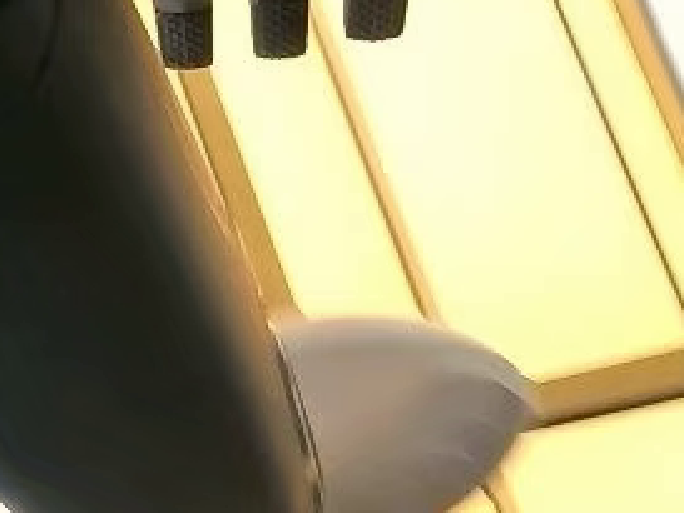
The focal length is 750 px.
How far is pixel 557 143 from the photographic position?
78.5 centimetres

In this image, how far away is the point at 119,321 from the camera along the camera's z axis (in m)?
0.065

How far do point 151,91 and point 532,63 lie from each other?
0.777m

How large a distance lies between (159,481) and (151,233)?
0.031 meters

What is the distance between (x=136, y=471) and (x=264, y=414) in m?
0.015

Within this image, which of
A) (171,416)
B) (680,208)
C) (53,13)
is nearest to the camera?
(53,13)

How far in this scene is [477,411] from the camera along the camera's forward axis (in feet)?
0.795

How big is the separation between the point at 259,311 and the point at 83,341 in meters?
0.024

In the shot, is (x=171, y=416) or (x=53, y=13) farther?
(x=171, y=416)

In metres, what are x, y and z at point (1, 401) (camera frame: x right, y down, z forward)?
(-0.030, 0.013, 0.064)

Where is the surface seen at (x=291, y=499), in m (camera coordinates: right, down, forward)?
(-0.007, 0.031, 0.099)

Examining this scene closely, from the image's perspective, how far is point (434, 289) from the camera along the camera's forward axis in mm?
832

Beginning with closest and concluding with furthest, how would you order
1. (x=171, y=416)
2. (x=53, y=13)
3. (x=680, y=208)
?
1. (x=53, y=13)
2. (x=171, y=416)
3. (x=680, y=208)

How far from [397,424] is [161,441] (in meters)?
0.167

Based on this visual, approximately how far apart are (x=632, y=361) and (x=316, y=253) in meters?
0.325

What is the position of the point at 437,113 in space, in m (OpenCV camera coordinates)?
(0.099, -0.152, 0.821)

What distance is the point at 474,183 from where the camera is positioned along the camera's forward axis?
31.96 inches

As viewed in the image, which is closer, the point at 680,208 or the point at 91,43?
the point at 91,43

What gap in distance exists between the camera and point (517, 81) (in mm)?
794

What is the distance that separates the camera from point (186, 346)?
7.0cm

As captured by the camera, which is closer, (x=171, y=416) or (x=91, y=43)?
(x=91, y=43)

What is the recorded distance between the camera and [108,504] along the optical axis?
78mm

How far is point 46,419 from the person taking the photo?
0.068 meters
